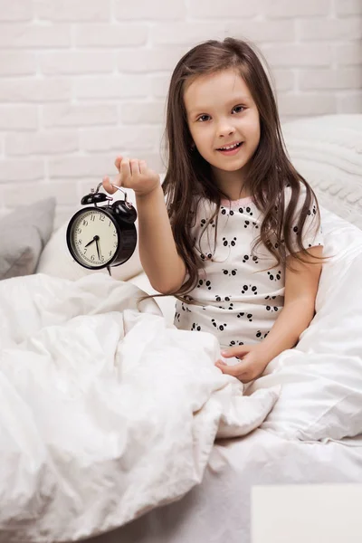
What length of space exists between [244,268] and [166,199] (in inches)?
9.5

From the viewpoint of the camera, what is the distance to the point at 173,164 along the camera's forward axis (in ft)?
4.96

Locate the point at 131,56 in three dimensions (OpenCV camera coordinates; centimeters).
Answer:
(-18, -77, 261)

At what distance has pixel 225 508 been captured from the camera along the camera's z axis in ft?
3.27

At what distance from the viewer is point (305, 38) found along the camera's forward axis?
103 inches

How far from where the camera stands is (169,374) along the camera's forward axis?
998 mm

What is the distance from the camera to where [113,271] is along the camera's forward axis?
203 cm

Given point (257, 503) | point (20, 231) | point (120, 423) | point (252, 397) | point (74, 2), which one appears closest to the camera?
point (257, 503)

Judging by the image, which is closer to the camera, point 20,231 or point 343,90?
point 20,231

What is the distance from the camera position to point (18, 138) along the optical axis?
2.63 meters

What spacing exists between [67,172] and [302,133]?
3.26 ft

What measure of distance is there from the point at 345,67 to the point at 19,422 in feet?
7.02

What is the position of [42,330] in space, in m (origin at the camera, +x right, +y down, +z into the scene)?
(-0.22, 0.10, 1.17)

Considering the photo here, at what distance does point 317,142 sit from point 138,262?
0.58 m

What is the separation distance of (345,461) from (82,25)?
2.00m

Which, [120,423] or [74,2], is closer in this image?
[120,423]

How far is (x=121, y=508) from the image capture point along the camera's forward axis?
0.88 metres

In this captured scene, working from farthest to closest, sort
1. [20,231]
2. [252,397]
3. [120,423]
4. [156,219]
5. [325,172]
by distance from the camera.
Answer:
[20,231] → [325,172] → [156,219] → [252,397] → [120,423]

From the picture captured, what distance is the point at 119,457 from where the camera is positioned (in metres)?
0.89

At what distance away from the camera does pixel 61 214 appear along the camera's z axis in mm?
2699

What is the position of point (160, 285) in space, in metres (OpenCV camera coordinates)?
(-0.04, 0.03, 1.45)

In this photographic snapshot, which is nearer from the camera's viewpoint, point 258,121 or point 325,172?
point 258,121

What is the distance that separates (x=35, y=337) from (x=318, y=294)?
52 cm
